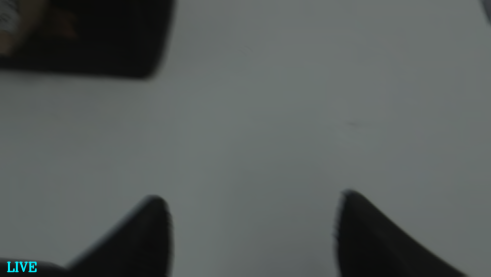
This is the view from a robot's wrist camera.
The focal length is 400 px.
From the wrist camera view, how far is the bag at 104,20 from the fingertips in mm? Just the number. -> 344
